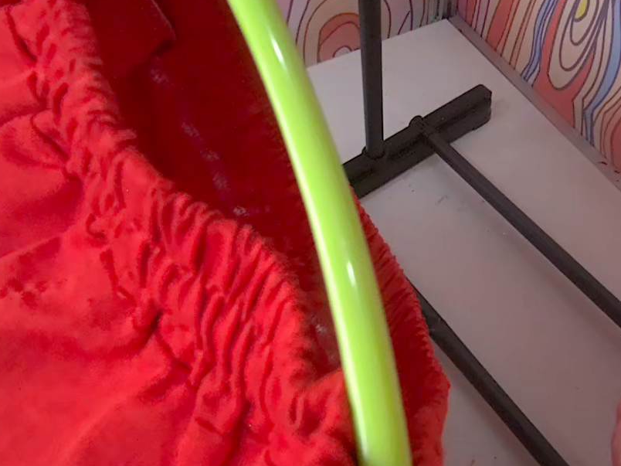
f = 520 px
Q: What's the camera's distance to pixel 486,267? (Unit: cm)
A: Close to 57.4 centimetres.
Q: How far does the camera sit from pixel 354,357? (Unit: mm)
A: 86 millimetres or so.
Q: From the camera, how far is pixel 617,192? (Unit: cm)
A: I'd estimate 61.1 centimetres.
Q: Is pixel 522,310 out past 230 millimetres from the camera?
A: Yes.
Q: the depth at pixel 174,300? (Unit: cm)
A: About 11.2 centimetres from the camera.
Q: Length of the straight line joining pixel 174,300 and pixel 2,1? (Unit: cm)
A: Close to 9.8 centimetres.
